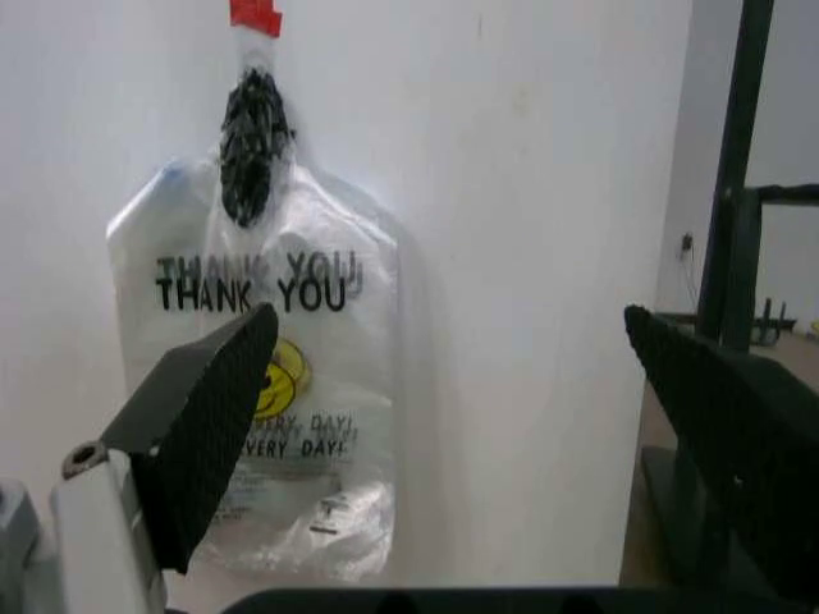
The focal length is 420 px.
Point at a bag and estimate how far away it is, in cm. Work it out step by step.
Location: (232, 230)
Opposite edges: (119, 314), (396, 314)
Size in the image = 396 - 119 = 277 px
True size ≈ 32.9 cm
Depth = focal length · true size / size in the image = 420 · 32.9 / 277 = 49.9 cm
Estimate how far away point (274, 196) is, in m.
0.473
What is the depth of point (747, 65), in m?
0.818
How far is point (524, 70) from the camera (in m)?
0.495
